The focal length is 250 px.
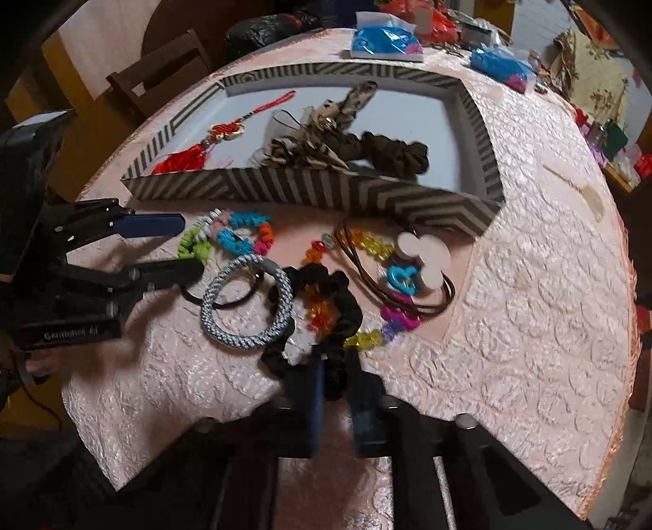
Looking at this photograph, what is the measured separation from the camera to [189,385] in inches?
5.06

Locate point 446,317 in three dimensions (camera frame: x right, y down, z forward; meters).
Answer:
(0.067, 0.016, 0.131)

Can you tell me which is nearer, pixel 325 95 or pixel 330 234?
pixel 330 234

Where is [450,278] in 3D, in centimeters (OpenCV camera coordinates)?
(7.4, -0.6, 13.9)

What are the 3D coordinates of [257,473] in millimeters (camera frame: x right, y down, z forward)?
(-18, 46, 49)

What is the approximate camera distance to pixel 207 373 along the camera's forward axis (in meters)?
0.131

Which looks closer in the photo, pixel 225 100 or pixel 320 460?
pixel 320 460

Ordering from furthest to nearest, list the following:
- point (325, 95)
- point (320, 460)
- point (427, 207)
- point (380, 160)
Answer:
point (325, 95)
point (380, 160)
point (427, 207)
point (320, 460)

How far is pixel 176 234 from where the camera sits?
0.172m

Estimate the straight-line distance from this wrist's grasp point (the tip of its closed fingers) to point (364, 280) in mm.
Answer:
46

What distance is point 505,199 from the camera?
4.39 inches

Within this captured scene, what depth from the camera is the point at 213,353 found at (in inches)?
5.35

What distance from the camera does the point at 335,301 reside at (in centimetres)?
13.1

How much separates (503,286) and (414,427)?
11.9 cm

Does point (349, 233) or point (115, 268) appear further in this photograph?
point (115, 268)

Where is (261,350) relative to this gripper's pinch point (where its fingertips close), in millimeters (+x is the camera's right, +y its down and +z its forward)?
(-39, -2, 5)

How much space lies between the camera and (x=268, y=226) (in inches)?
6.33

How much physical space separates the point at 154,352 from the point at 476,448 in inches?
7.30

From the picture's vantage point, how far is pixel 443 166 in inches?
6.82

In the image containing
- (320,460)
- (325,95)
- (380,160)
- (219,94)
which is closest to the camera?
(320,460)

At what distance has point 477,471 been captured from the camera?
4.4 cm

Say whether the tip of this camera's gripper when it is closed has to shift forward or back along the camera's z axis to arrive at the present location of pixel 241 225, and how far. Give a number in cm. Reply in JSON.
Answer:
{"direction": "forward", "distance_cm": 3.8}

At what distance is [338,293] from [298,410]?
0.220ft

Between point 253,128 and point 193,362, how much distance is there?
0.764 feet

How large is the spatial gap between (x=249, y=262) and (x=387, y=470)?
5.50 inches

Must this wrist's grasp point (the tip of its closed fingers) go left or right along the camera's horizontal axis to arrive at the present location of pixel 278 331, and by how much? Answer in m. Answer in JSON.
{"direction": "left", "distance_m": 0.026}

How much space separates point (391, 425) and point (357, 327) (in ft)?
0.197
